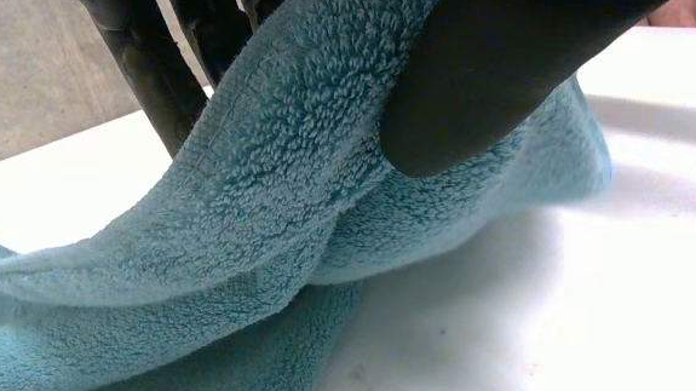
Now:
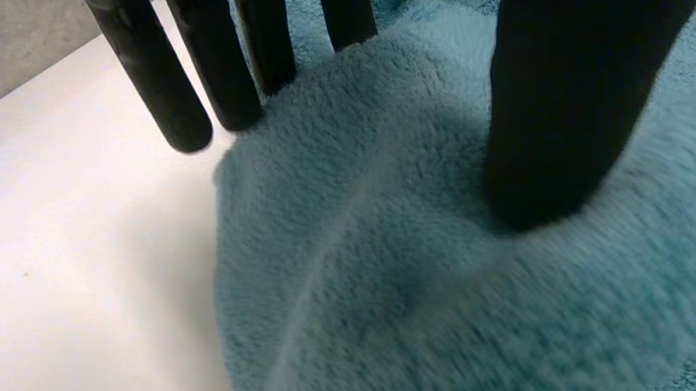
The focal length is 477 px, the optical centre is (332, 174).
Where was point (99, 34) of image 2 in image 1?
[69, 135]
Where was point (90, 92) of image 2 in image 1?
[30, 189]
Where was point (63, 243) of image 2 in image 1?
out of view
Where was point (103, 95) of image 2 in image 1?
[36, 195]
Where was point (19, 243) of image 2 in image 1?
out of view
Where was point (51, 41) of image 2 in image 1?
[28, 135]
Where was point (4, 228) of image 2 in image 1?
out of view
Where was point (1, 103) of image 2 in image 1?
out of view
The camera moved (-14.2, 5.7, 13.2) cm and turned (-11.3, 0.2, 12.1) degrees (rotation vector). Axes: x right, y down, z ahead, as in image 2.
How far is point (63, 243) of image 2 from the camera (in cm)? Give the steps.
Same point in image 1: out of view, so can't triangulate
Depth ≈ 26.3 cm
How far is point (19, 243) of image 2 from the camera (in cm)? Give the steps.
Same point in image 1: out of view, so can't triangulate
Depth ≈ 27.6 cm
